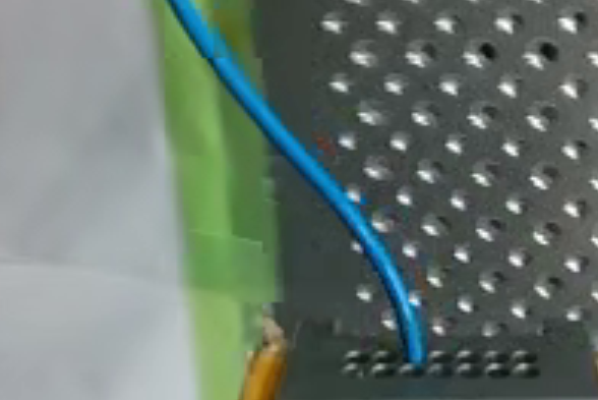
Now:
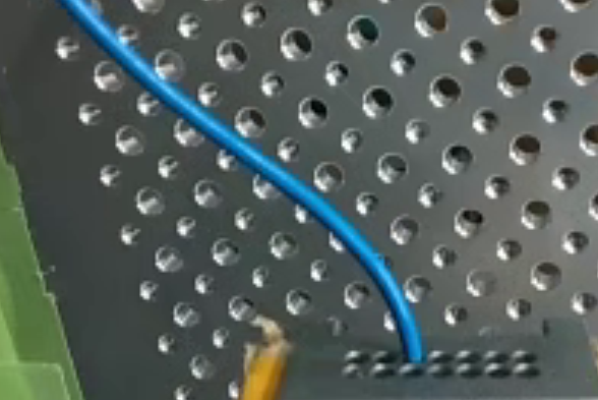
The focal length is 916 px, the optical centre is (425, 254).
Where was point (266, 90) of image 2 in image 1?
[505, 24]
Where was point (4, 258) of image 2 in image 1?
[235, 140]
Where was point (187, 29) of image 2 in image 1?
out of view
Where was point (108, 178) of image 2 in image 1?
[342, 84]
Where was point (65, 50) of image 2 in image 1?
out of view
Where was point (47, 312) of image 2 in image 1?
[262, 196]
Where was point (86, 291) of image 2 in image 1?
[301, 183]
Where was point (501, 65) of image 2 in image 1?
out of view
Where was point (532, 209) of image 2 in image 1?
out of view
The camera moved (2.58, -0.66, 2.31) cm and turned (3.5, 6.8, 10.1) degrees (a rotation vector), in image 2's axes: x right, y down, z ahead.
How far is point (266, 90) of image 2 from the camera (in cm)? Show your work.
Same point in image 1: (505, 24)
Lens distortion: small
With the camera's turn undone = (505, 24) rotated by (-3.5, -6.8, -10.1) degrees = (360, 82)
Disparity in x = 360 − 266 = 94 px
Pixels from centre = 360 − 425 = -65 px
Depth = (focal length × move right − pixels from centre × move ahead) ÷ disparity = (916 × 2.58 − (-65) × 2.31) ÷ 94 = (2363.28 − (-150.15)) ÷ 94 = 2513.43 ÷ 94 = 26.7 cm
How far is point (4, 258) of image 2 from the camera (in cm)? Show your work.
Same point in image 1: (235, 140)
Lens distortion: small
With the camera's turn undone = (235, 140) rotated by (-3.5, -6.8, -10.1) degrees = (107, 239)
Disparity in x = 107 − 4 = 103 px
Pixels from centre = 107 − 425 = -318 px
Depth = (focal length × move right − pixels from centre × move ahead) ÷ disparity = (916 × 2.58 − (-318) × 2.31) ÷ 103 = (2363.28 − (-734.58)) ÷ 103 = 3097.86 ÷ 103 = 30.1 cm
